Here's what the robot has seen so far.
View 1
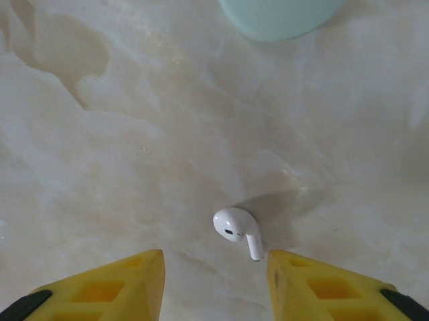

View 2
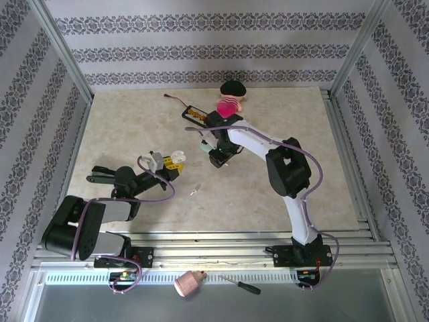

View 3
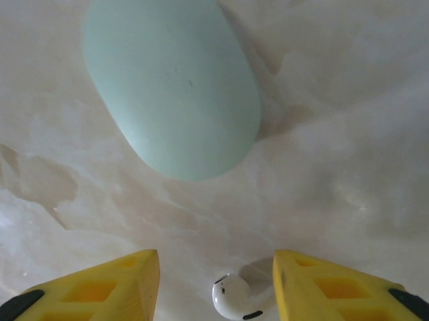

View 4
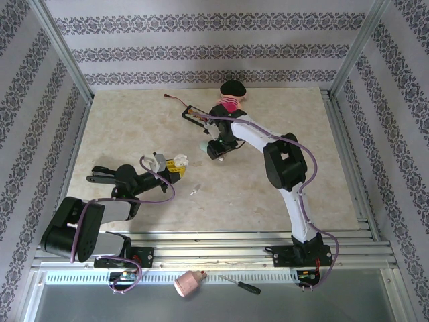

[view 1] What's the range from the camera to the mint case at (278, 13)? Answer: Roughly 7.5 centimeters
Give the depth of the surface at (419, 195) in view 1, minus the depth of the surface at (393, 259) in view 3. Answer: 2.3 centimeters
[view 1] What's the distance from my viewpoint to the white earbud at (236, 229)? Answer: Roughly 11.0 centimeters
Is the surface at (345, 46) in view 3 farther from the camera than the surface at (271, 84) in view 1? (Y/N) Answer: N
